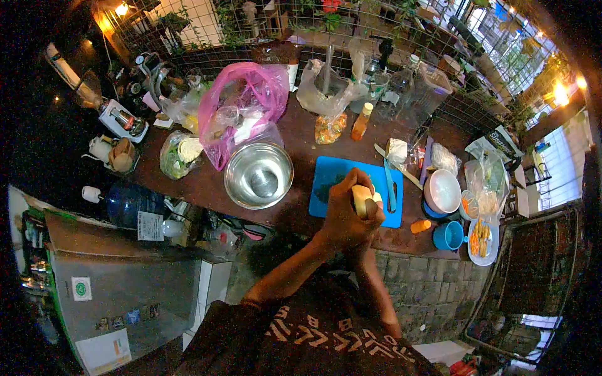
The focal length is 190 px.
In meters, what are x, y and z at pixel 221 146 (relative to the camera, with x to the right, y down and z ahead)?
(-0.267, -0.156, 0.576)

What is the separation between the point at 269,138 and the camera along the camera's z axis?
0.621 meters

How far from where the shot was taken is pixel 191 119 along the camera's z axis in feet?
1.842

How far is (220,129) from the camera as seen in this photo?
550 mm

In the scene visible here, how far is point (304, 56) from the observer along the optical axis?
1.980 feet

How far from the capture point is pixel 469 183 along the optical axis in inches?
22.58

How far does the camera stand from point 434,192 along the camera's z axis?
1.876ft

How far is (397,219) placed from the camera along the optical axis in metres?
0.559

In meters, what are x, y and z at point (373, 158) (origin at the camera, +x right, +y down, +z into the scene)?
(0.239, -0.120, 0.624)

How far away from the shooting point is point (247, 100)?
60.5 centimetres

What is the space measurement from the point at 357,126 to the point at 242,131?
1.247 feet

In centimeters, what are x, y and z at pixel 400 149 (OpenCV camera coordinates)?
(32.2, -14.8, 57.2)

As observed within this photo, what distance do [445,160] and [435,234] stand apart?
0.904ft

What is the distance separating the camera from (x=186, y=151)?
57.6 cm
